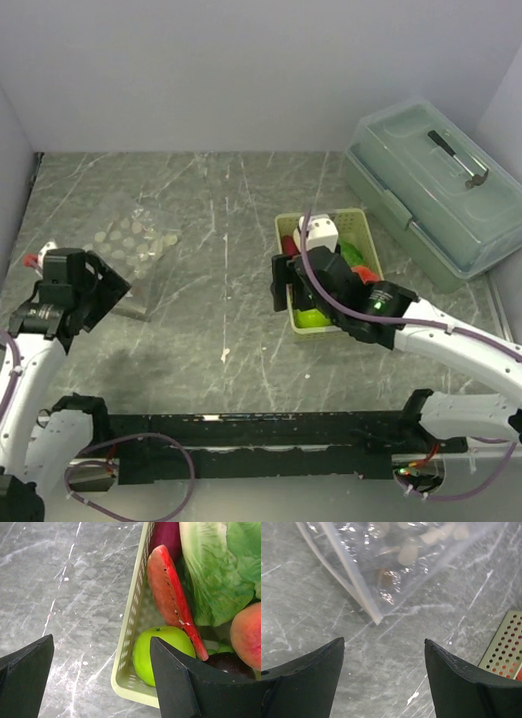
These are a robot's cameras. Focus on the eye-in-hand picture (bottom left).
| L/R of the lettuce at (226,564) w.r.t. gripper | right |
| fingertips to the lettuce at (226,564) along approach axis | 10.3 cm |
